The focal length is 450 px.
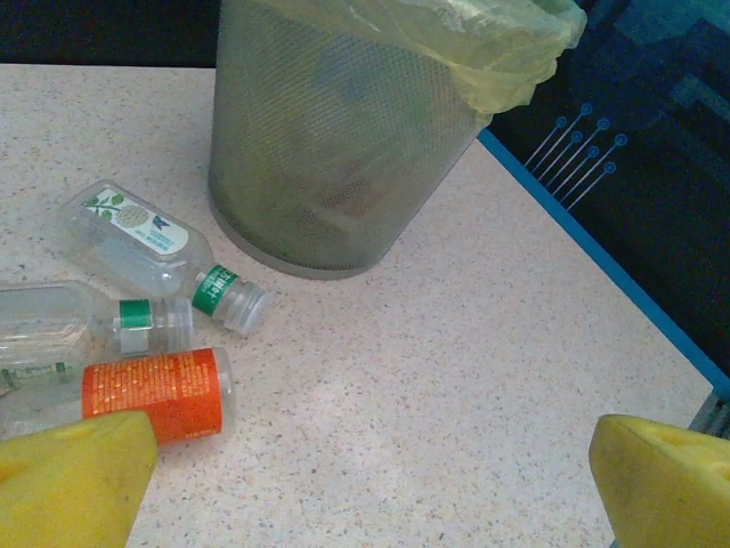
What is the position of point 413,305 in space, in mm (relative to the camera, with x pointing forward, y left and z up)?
(473, -52, -34)

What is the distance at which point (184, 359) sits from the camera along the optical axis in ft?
0.934

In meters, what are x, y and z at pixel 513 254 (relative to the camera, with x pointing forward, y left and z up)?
(0.603, -0.202, 0.026)

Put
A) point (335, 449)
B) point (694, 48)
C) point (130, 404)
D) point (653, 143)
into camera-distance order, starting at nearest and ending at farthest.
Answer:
point (130, 404) < point (335, 449) < point (694, 48) < point (653, 143)

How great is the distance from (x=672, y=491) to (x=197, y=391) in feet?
0.848

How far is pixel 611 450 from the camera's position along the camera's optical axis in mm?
86

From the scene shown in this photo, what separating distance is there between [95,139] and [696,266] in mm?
782

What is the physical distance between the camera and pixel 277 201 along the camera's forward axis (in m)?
0.367

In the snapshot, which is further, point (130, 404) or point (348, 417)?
point (348, 417)

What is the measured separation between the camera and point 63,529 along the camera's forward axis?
6.8cm

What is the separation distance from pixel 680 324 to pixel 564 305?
0.782 feet

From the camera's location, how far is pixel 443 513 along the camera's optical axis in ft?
1.142

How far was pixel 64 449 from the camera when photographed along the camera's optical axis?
7.2 cm

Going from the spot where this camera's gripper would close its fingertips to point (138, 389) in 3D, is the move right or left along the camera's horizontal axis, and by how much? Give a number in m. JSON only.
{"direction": "left", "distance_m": 0.136}

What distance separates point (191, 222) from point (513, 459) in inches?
14.81

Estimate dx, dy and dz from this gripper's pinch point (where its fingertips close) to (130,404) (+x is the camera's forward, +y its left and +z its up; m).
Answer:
(0.165, 0.138, -0.043)

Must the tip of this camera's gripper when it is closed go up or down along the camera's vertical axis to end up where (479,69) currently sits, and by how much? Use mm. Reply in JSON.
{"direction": "up", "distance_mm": 153}

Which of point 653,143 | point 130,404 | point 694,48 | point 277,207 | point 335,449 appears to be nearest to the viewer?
point 130,404

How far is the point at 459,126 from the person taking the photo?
1.033ft

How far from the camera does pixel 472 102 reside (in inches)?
11.15

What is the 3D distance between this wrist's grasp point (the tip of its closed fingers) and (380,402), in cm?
30.6

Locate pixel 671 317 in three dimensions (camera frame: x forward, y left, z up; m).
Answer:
(0.671, -0.468, -0.068)

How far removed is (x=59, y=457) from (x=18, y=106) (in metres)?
0.506

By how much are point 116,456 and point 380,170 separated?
28.2 cm

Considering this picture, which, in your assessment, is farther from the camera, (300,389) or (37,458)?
(300,389)

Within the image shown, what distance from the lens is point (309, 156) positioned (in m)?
0.325
